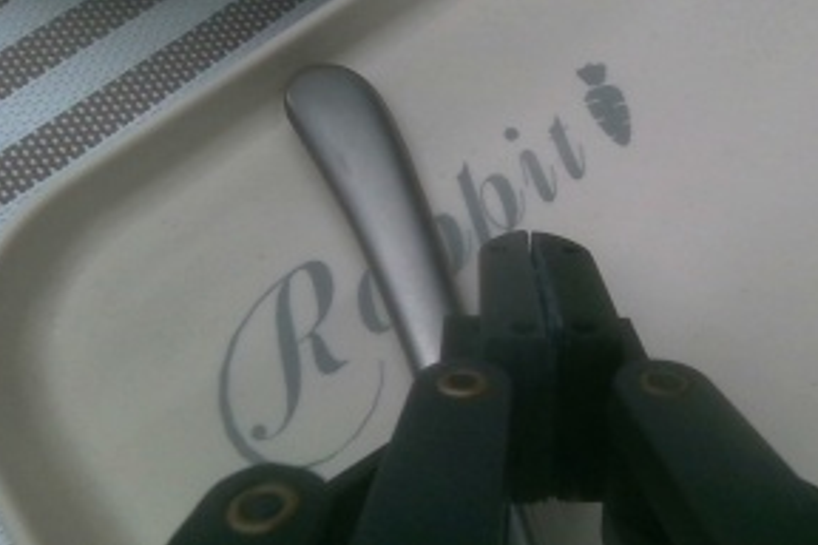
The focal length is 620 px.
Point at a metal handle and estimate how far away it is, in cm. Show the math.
Position in the image: (364, 191)
Edge pixels: (354, 225), (422, 191)
Apparent size = sqrt((422 - 354)**2 + (225 - 191)**2) = 76 px
Real size ~ 1.4 cm
Distance = focal length * real size / apparent size = 620 * 1.4 / 76 = 11.4 cm
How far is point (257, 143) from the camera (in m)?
0.123
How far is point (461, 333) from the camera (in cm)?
8.0
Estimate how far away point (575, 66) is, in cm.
13.0
